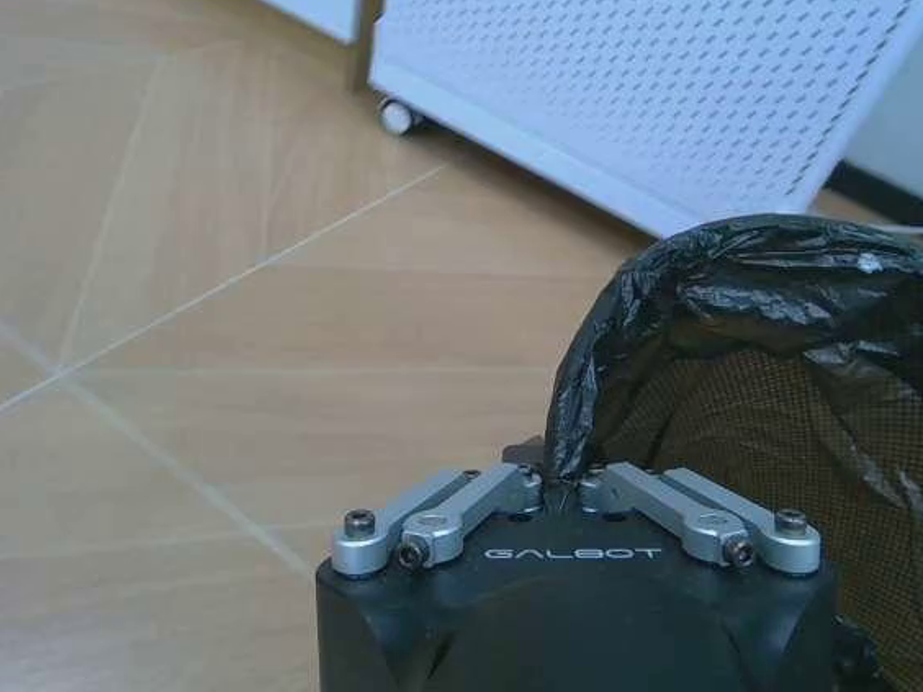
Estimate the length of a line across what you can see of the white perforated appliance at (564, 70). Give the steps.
Actual size ≈ 59.3 cm
Opposite edges: (372, 70), (892, 70)
Size in the image = 892 - 372 = 520 px
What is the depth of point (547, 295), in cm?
70.9
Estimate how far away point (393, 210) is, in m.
0.750
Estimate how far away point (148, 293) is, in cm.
56.3
